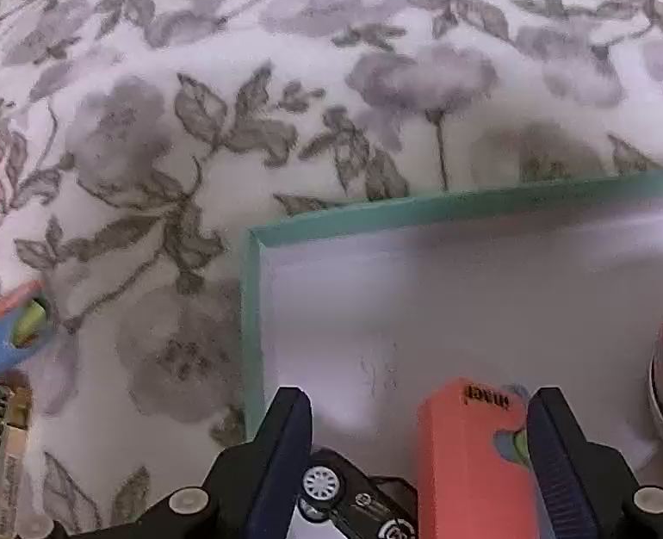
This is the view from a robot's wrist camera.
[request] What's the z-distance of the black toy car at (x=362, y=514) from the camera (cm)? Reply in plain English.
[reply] The distance between the lens and the black toy car at (x=362, y=514) is 13.8 centimetres.
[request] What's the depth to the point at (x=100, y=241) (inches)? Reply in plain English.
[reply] The z-distance from the camera to the point at (x=100, y=241) is 9.0 inches.
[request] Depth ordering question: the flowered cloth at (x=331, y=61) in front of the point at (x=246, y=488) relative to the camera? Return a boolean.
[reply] False
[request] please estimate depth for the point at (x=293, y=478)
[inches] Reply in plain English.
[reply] In camera coordinates, the point at (x=293, y=478) has a depth of 3.8 inches.
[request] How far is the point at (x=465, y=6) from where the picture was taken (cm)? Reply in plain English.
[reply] Measured from the camera, the point at (x=465, y=6) is 25.8 centimetres away.
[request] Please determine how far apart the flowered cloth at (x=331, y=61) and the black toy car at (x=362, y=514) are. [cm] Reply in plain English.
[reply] The distance from the flowered cloth at (x=331, y=61) to the black toy car at (x=362, y=514) is 20.6 centimetres.
